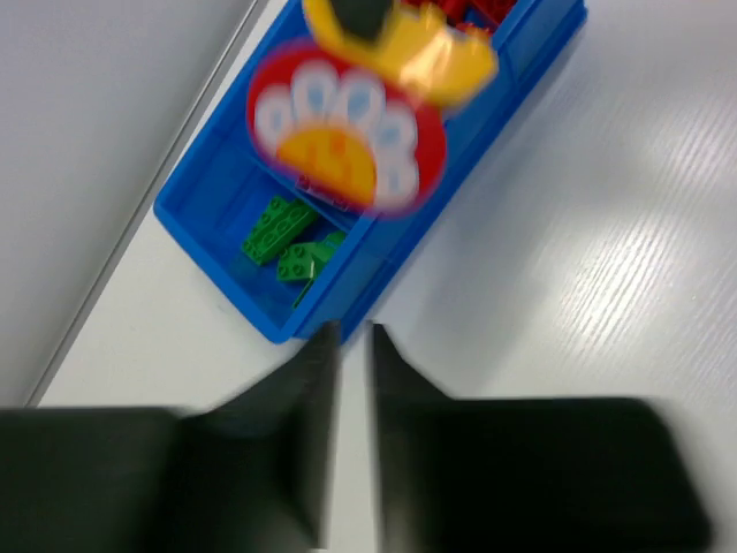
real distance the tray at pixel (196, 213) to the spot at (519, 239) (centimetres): 29.0
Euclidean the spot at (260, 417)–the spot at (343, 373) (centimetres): 30.2
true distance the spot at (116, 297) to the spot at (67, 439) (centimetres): 56.1
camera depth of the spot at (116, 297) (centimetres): 52.0
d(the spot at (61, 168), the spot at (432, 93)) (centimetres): 52.2
